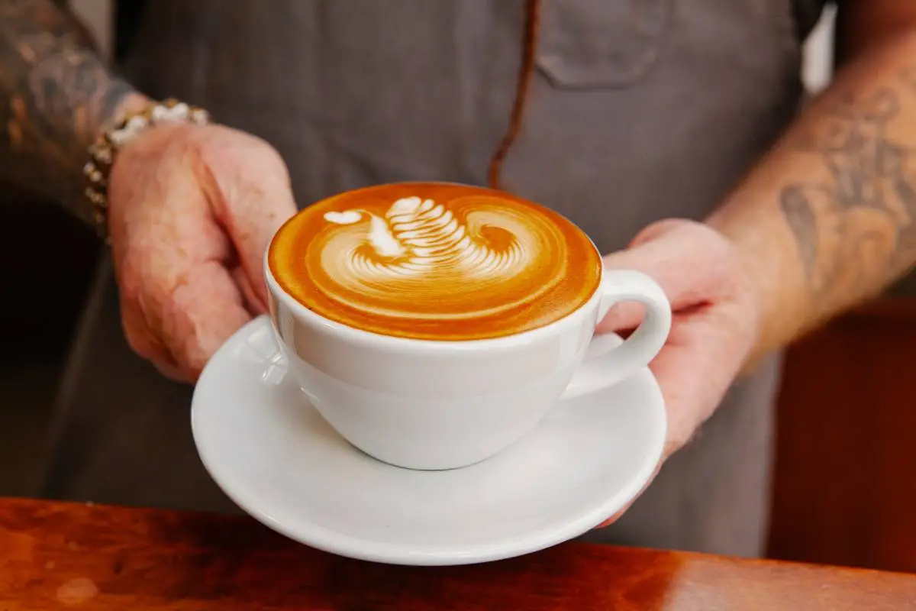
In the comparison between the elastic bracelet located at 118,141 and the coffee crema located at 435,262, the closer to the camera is the coffee crema.
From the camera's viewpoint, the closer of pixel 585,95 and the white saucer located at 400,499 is the white saucer located at 400,499.
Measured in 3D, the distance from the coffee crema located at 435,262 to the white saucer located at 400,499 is 8 centimetres.
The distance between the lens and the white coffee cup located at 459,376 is 37 centimetres.
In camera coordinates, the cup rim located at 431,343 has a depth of 37 centimetres.
